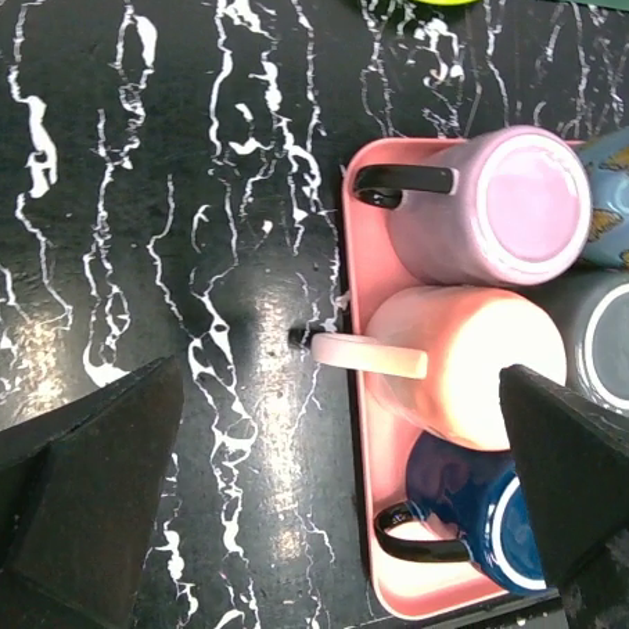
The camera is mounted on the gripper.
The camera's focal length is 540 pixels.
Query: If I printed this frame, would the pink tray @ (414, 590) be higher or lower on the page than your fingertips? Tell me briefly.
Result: In the frame, the pink tray @ (414, 590) appears lower than the fingertips.
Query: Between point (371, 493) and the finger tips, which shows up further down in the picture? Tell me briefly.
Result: Point (371, 493) is further down in the picture.
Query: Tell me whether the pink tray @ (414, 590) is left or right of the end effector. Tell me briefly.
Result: It's right for the pink tray.
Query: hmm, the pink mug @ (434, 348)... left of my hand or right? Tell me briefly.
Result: Easy: right.
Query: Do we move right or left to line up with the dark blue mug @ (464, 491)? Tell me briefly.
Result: From what I can see, right.
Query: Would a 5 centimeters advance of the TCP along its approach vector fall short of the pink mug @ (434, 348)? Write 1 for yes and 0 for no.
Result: 1
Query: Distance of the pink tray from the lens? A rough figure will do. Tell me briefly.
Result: 35 centimeters or so.
